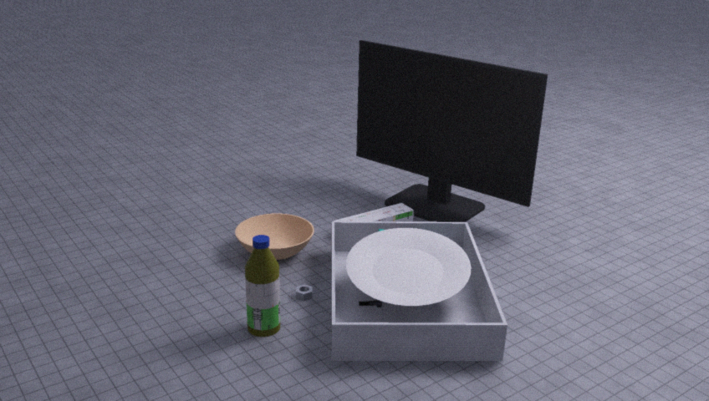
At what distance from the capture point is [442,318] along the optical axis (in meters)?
1.374

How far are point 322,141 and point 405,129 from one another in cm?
51.1

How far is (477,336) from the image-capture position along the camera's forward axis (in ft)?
4.069

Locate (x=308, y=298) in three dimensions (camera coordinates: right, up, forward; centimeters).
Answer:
(-9.0, -19.5, 142.8)

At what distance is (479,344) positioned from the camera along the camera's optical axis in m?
1.247

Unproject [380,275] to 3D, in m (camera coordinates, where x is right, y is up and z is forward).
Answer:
(0.052, -0.147, 1.413)

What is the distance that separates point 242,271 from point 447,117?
2.023 feet

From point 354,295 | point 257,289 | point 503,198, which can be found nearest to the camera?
point 257,289

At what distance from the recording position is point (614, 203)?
6.211 ft

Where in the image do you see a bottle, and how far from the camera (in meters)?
[262,289], 1.270 meters

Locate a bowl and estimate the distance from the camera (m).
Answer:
(277, 232), 1.658 m

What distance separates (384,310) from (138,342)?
1.504 ft

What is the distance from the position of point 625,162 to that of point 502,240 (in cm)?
70.9

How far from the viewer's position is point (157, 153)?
7.061 ft

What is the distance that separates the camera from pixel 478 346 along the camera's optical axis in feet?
4.097

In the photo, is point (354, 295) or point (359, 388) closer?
point (359, 388)

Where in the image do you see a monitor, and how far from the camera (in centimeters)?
(449, 127), 174.2 centimeters

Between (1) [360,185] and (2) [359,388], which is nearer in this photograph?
(2) [359,388]

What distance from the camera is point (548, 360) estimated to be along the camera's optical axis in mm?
1267

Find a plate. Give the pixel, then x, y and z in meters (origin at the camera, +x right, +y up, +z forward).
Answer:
[408, 266], at (0.107, -0.132, 1.434)

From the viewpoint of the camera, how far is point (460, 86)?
1687 mm
